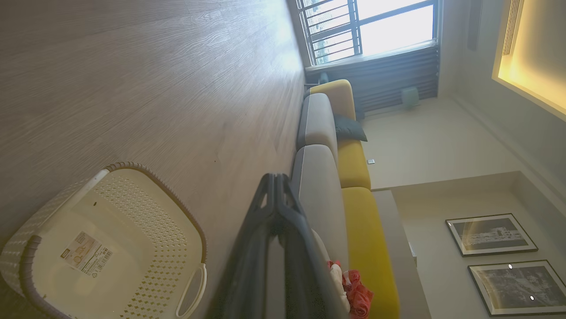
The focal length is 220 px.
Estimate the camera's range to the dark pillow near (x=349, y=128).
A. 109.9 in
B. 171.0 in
A. 109.9 in
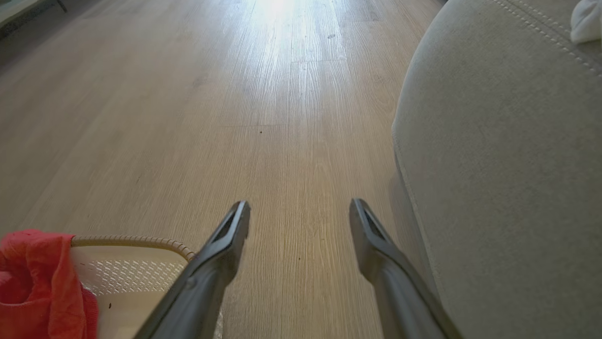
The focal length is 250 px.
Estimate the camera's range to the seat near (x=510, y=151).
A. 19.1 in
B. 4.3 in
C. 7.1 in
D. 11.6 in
C. 7.1 in
